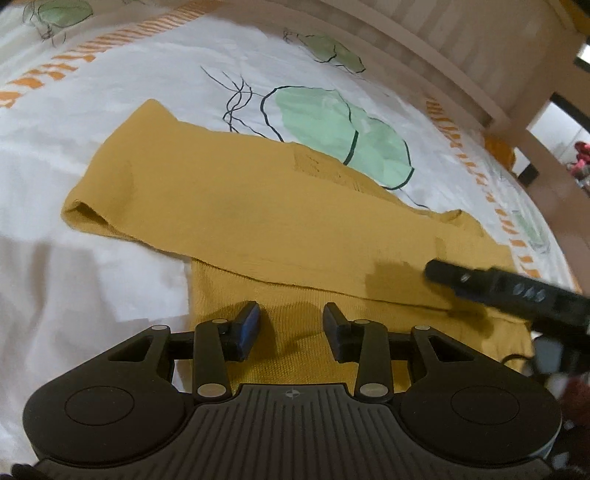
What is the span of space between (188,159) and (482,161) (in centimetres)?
83.0

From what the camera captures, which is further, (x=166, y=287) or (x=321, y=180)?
(x=321, y=180)

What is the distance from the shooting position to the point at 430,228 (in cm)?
25.6

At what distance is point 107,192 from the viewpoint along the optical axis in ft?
0.426

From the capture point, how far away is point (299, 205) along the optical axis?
202mm

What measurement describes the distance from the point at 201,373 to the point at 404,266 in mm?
178

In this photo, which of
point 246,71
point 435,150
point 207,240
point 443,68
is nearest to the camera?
point 207,240

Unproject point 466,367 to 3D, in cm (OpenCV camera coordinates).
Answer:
(4.9, 3.4, 6.0)

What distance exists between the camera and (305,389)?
2.48 inches

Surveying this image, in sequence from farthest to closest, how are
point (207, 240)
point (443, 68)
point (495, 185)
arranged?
1. point (443, 68)
2. point (495, 185)
3. point (207, 240)

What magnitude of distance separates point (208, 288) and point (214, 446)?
0.337 feet

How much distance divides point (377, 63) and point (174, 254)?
3.274ft

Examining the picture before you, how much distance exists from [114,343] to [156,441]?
3.19 inches

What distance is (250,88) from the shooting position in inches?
13.12

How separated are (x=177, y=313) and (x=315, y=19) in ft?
3.444

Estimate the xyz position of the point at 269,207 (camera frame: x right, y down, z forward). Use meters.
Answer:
(-0.015, -0.027, 0.188)

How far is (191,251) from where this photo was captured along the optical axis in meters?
0.145

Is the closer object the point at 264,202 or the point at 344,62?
the point at 264,202

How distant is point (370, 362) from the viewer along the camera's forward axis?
7.6cm

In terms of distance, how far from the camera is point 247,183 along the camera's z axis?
19.5 centimetres

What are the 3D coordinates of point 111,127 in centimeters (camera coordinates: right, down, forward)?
(-15.2, -10.1, 17.8)

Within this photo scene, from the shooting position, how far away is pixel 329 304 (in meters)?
0.136
